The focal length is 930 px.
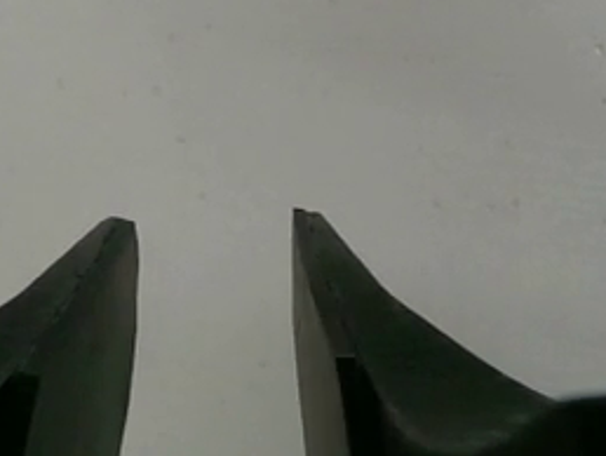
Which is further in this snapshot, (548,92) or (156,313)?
(156,313)

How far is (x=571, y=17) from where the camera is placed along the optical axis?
0.27 m

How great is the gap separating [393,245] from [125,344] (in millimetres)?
168

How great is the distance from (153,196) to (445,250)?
0.347 ft

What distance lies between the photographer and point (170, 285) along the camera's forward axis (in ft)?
1.08

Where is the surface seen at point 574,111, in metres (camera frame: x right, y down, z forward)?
(0.077, -0.034, 0.269)

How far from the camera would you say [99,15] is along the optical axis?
33.2 cm

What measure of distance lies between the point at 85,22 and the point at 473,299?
170 millimetres

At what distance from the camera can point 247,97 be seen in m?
0.31

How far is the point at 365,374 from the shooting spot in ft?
0.28

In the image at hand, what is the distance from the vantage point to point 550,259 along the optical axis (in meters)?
0.28

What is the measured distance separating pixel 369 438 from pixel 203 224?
256 mm

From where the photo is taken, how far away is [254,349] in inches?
12.52

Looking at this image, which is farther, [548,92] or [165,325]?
[165,325]

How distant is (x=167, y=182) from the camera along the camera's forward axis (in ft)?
1.07

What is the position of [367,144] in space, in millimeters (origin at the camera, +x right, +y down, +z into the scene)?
(20, -27, 295)

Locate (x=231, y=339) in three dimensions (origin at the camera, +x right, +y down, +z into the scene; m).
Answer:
(-0.025, 0.037, 0.322)

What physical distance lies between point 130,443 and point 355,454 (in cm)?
28.4

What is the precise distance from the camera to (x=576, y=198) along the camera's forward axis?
0.27m
